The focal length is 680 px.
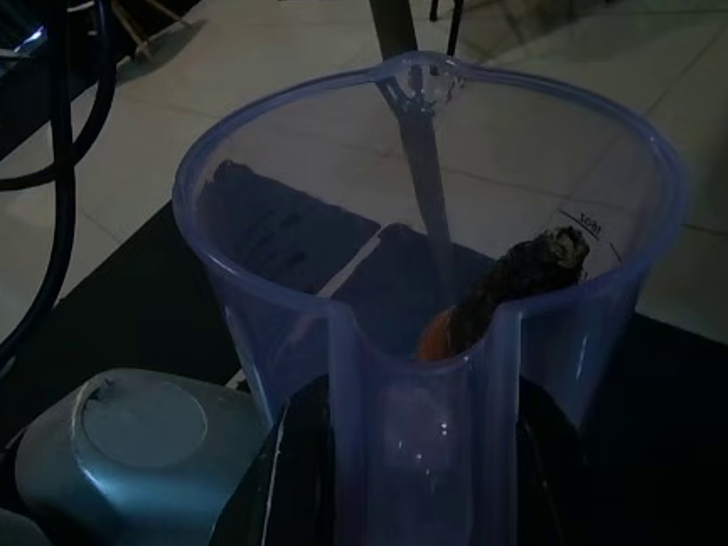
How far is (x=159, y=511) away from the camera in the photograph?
0.279 metres

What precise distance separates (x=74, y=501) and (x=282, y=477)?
237 millimetres

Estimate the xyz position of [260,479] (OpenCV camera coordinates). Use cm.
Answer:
(-1.2, 2.3, 7.6)

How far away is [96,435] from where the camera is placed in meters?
0.282

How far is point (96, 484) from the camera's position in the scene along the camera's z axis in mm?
272

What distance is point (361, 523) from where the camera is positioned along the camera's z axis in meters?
0.079

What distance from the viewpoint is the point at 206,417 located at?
313mm

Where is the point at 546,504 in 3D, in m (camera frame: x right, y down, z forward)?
(0.019, 0.025, 0.073)

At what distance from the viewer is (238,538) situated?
0.071 meters

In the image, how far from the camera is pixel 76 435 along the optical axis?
0.280m

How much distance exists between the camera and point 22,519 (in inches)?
9.52

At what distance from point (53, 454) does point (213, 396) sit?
0.075m

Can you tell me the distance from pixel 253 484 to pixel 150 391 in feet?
0.825

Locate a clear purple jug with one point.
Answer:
(556, 331)

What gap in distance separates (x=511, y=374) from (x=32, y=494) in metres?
0.262
